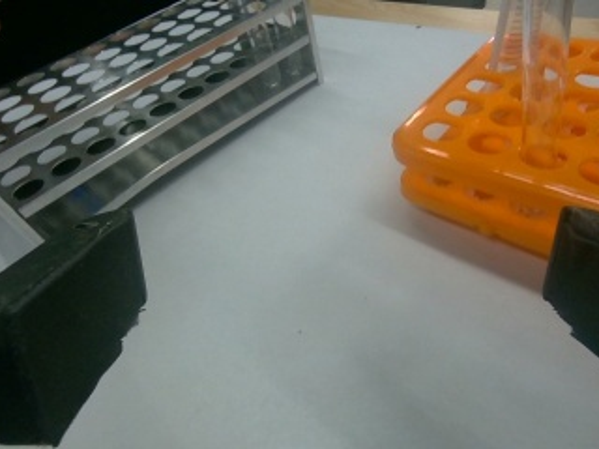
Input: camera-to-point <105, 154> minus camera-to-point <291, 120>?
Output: Around -6 centimeters.
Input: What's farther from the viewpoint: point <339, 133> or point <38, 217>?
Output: Point <339, 133>.
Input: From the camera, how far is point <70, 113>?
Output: Around 22 centimeters.
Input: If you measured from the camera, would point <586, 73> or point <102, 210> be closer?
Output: Point <586, 73>.
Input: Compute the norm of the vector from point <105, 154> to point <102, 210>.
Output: Around 4 centimeters.
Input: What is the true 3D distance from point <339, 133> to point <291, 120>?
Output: Around 5 centimeters.
